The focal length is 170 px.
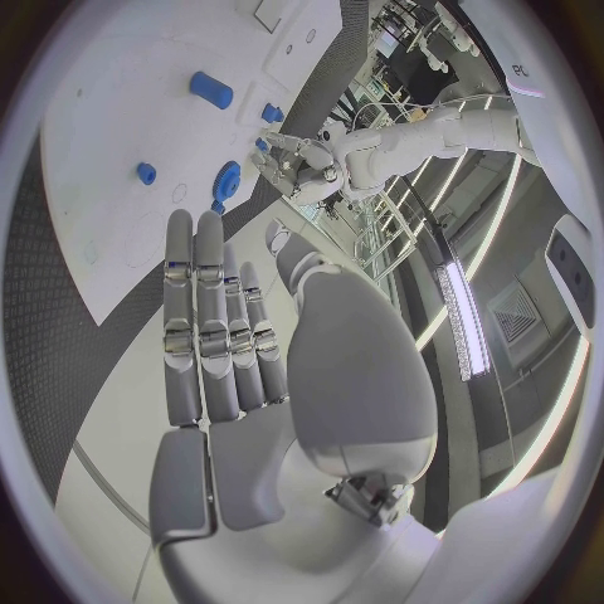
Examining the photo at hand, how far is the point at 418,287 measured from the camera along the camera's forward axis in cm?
219.3

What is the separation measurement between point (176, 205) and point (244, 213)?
31.9cm

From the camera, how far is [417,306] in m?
2.051

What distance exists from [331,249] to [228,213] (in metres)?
0.925

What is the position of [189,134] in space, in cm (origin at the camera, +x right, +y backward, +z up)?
(-11.3, -12.6, 14.2)

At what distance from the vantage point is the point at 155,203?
0.468 ft

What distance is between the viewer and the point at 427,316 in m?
1.911

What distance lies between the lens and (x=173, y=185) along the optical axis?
0.154 m

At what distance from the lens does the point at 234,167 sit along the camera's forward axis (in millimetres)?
241

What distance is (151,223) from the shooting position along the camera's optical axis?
6.06 inches

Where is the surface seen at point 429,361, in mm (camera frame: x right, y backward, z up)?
(1546, -1570, -560)

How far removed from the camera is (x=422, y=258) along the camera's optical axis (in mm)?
2232

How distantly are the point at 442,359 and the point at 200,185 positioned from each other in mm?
2245

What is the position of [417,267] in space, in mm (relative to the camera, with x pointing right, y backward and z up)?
(1930, -2299, 435)

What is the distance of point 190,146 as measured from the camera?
140 millimetres
